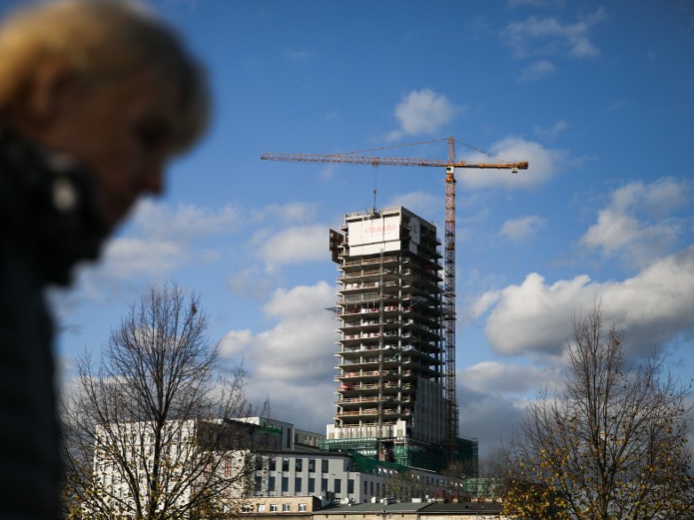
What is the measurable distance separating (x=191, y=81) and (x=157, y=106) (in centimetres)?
13

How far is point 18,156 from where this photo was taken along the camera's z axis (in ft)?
4.37

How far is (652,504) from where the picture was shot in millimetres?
23307

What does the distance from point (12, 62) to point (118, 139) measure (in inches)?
8.6

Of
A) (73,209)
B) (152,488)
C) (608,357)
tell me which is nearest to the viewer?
(73,209)

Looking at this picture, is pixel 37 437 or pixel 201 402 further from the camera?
pixel 201 402

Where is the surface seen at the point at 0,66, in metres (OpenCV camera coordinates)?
(-0.60, -0.33, 1.46)

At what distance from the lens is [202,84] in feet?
5.83

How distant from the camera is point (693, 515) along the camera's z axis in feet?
76.4

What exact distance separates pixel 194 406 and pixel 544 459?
10672mm

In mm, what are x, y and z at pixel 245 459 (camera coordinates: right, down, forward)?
(-3133, 6140, 26057)

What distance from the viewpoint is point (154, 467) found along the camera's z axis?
2368 centimetres

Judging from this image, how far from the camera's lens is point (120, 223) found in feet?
5.25

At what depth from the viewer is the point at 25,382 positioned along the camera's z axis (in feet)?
4.54

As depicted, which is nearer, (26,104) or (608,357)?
(26,104)

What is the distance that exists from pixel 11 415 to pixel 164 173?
0.57 metres

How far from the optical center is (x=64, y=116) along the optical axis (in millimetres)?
1483

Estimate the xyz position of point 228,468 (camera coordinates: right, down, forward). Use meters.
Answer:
(-3.73, 6.55, 26.61)

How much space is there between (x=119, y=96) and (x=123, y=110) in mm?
26

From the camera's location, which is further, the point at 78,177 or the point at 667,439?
the point at 667,439

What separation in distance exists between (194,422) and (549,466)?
425 inches

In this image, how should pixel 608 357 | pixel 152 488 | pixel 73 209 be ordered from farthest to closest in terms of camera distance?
pixel 608 357
pixel 152 488
pixel 73 209

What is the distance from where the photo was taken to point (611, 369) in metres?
27.3
